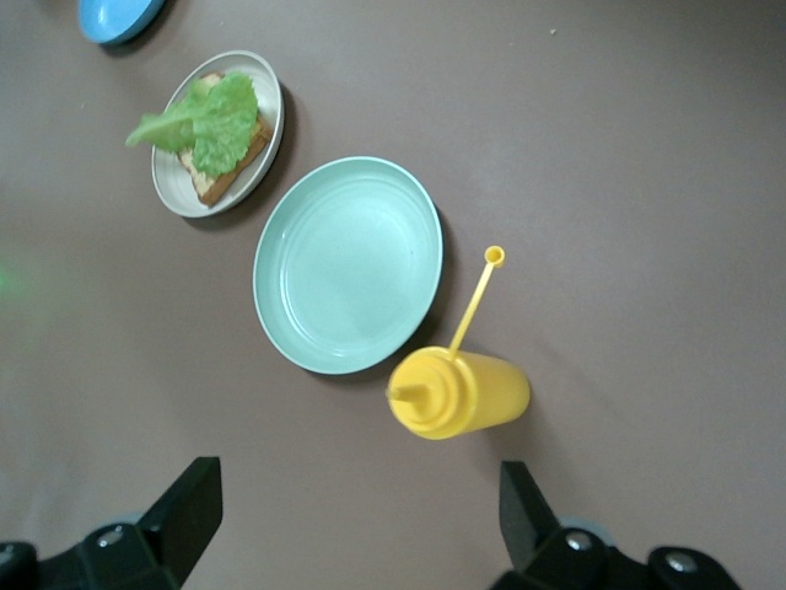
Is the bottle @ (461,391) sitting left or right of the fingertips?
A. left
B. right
B.
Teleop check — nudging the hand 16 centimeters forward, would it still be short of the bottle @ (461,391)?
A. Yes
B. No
B.
